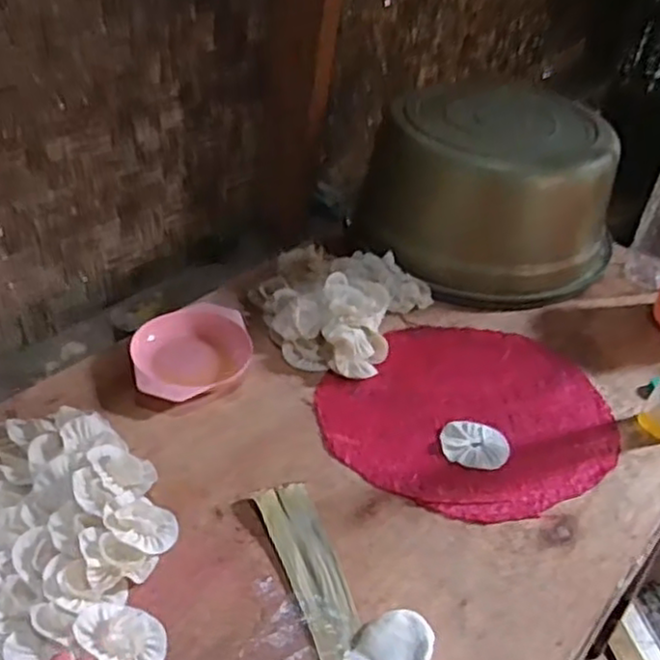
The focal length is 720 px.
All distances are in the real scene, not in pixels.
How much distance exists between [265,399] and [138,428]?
0.16 m

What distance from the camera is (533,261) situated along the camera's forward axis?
1093 mm

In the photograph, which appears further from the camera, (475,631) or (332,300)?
(332,300)

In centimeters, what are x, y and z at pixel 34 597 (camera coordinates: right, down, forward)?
(-25.9, 23.4, 59.0)

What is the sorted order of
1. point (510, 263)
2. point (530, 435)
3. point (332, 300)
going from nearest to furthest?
point (530, 435) < point (332, 300) < point (510, 263)

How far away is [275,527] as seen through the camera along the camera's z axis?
0.70m

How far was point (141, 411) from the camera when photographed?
2.712 ft

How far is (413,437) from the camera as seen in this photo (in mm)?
845

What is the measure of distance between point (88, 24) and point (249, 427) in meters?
0.53

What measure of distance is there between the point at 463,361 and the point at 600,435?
0.20 metres

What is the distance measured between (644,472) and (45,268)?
81.8 cm

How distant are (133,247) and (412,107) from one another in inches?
18.48

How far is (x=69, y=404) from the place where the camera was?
2.725 feet

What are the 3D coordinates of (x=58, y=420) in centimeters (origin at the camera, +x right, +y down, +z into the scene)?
(-30.0, 10.1, 77.3)

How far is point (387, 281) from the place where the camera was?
106.3 cm

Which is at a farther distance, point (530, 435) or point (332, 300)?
point (332, 300)

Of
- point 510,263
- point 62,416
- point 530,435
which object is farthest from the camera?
point 510,263

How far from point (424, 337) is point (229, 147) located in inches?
18.94

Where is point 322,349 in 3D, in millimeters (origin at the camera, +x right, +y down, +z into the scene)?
(-11, 30, 951)

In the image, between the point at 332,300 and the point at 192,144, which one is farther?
the point at 192,144

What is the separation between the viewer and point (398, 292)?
3.424 feet

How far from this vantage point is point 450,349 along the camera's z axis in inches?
38.54

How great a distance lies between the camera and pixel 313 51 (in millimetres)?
1139
